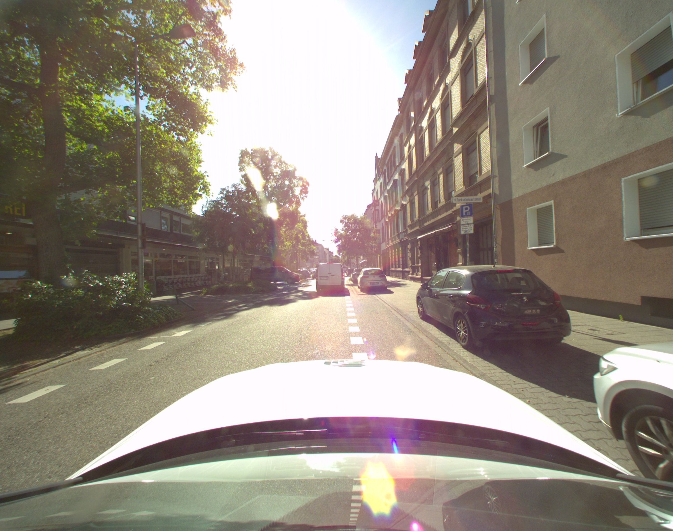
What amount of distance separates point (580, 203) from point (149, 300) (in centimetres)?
1217

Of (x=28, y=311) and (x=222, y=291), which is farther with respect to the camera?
(x=222, y=291)

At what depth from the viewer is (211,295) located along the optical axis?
16592mm

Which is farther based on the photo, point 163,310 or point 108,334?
point 163,310

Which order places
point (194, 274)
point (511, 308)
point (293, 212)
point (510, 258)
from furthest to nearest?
1. point (293, 212)
2. point (194, 274)
3. point (510, 258)
4. point (511, 308)

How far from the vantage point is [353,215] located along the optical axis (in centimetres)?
3109

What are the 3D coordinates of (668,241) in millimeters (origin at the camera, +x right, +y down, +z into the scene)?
(6470, -431, 4969)

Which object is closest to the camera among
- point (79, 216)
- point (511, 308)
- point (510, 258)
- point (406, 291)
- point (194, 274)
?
point (511, 308)

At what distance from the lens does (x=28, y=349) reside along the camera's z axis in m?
5.60

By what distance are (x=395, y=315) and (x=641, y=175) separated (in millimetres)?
6455

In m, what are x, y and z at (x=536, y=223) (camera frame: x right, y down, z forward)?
(6.68, -1.38, 8.63)

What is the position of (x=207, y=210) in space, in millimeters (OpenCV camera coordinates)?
(-9008, -3548, 16995)

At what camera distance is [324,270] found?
15739mm

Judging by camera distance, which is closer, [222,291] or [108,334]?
[108,334]

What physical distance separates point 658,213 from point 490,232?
711 cm

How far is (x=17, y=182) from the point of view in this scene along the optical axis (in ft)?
20.2

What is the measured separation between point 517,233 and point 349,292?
915cm

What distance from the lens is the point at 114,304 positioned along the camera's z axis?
6588mm

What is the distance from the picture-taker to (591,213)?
647cm

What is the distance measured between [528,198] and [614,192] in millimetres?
2737

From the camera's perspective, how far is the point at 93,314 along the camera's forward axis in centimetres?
617

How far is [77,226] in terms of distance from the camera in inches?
314

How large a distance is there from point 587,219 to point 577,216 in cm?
29
